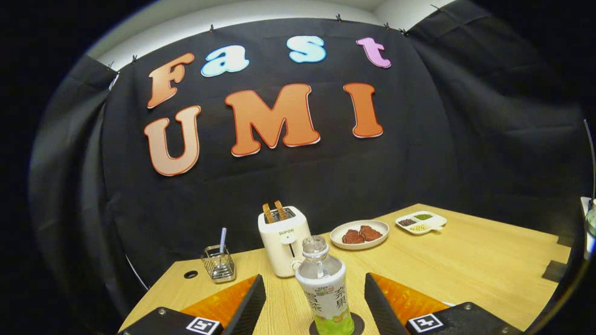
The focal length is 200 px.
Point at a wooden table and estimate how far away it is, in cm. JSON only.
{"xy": [466, 273], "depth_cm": 28.1}
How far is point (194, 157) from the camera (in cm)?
62.1
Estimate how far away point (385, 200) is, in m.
0.81
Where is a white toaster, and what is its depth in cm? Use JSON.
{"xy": [285, 239], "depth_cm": 41.2}
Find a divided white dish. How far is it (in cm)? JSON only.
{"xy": [421, 221], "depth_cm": 56.9}
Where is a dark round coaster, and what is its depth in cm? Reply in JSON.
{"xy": [359, 326], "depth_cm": 24.4}
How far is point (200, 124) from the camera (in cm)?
60.9
